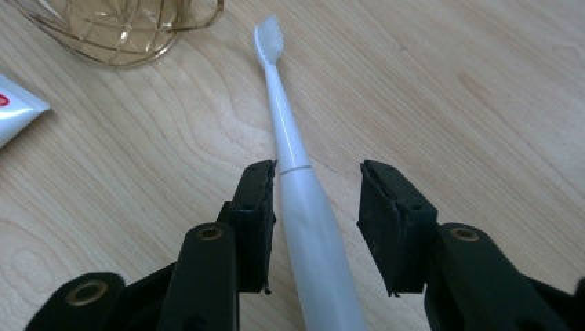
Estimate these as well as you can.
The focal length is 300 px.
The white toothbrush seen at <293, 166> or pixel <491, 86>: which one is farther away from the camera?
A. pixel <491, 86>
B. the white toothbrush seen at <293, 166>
A
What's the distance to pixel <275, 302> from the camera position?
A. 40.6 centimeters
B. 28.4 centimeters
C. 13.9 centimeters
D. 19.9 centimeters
C
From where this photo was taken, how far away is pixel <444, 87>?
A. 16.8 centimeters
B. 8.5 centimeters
A
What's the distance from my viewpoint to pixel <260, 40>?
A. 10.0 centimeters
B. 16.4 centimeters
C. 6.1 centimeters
B
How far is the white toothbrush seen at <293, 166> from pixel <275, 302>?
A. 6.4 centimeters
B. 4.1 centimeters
A
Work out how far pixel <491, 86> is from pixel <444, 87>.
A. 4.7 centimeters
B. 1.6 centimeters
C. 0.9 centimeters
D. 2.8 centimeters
D
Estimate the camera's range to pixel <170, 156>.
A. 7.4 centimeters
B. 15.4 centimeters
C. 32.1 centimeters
B
